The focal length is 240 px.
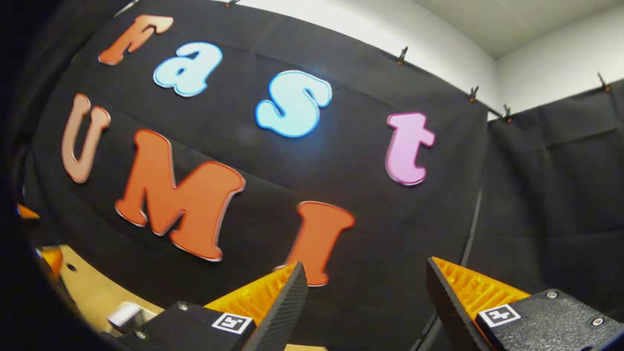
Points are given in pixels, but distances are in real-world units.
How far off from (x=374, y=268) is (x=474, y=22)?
6.576 ft

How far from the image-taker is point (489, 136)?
0.808 meters

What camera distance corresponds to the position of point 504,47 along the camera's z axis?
119.8 centimetres

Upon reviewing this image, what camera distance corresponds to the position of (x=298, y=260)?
635mm

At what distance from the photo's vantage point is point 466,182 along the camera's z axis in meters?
0.720

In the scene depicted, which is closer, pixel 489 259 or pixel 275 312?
pixel 275 312

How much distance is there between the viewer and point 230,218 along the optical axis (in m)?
0.606

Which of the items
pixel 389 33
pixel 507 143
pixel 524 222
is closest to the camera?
pixel 524 222

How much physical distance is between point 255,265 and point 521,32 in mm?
2291

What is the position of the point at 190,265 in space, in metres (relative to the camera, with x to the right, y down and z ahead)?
(-0.365, 0.297, 0.589)

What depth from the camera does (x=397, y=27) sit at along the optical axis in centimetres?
110.1

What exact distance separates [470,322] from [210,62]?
2.764 ft

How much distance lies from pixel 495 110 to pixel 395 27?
80.8cm

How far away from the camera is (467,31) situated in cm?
127.0

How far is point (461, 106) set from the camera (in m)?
0.779

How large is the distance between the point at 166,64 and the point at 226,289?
811 millimetres

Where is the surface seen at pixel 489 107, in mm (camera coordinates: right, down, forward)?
(774, -333, 805)

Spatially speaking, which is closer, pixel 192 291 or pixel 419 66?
pixel 192 291

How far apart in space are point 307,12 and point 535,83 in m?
1.494

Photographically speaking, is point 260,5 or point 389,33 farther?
point 389,33

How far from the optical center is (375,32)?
3.392ft

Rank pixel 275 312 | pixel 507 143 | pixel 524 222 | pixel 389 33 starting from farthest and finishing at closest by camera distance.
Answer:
pixel 389 33 → pixel 507 143 → pixel 524 222 → pixel 275 312

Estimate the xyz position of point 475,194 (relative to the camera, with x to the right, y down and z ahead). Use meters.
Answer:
(0.581, 0.093, 0.717)
